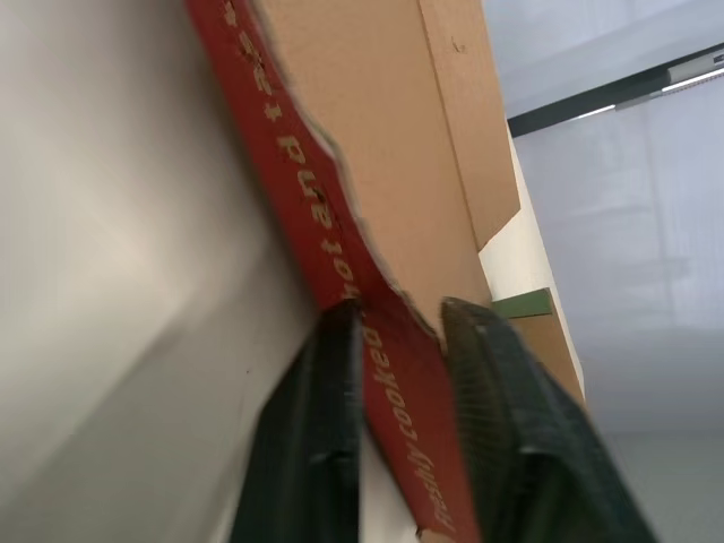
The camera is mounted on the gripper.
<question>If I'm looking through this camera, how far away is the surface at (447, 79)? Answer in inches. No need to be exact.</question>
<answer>Measured from the camera, the surface at (447, 79) is 12in away.</answer>
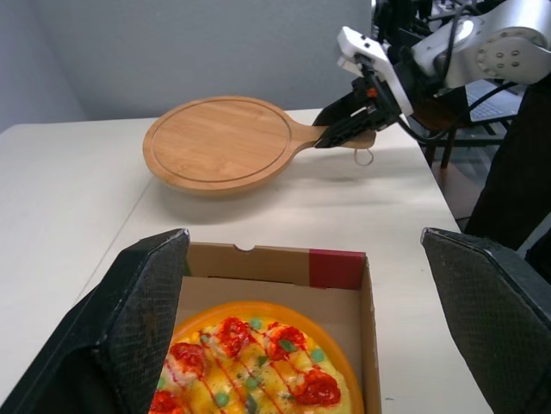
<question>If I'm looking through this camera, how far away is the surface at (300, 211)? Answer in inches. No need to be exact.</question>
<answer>Measured from the camera, the surface at (300, 211) is 16in away.</answer>
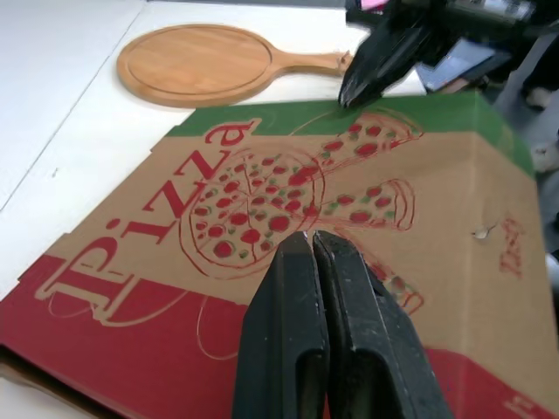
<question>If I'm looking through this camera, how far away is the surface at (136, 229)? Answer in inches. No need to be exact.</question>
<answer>Measured from the camera, the surface at (136, 229) is 7in away.</answer>
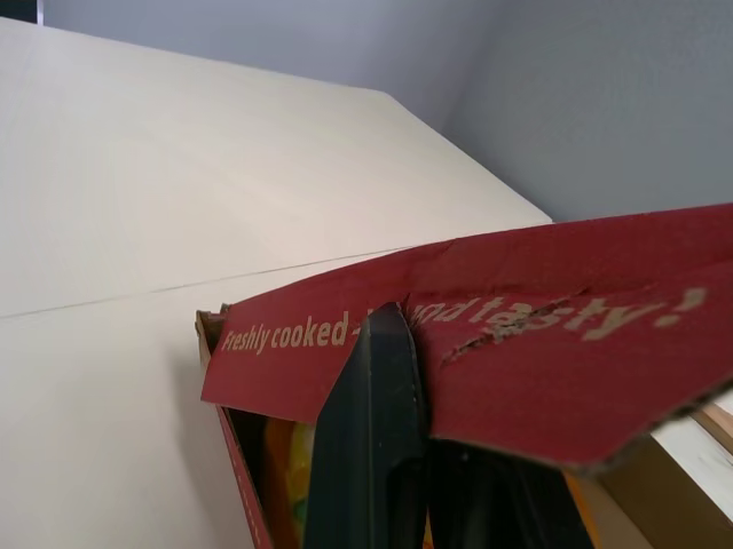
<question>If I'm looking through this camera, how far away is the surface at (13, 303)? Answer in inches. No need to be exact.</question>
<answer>Measured from the camera, the surface at (13, 303) is 8in away.</answer>
